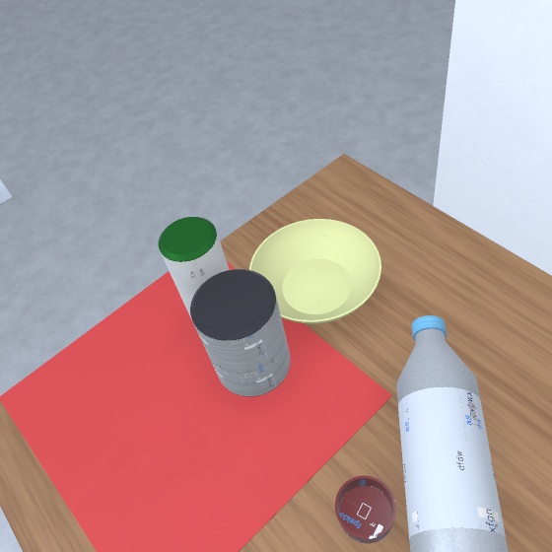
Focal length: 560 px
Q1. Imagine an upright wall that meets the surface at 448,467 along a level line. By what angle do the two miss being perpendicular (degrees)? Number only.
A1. 7

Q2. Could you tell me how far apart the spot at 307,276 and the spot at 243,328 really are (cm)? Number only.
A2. 17.5

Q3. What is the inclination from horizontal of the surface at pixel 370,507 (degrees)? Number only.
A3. 0

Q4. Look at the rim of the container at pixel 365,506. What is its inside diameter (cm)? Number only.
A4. 4.4

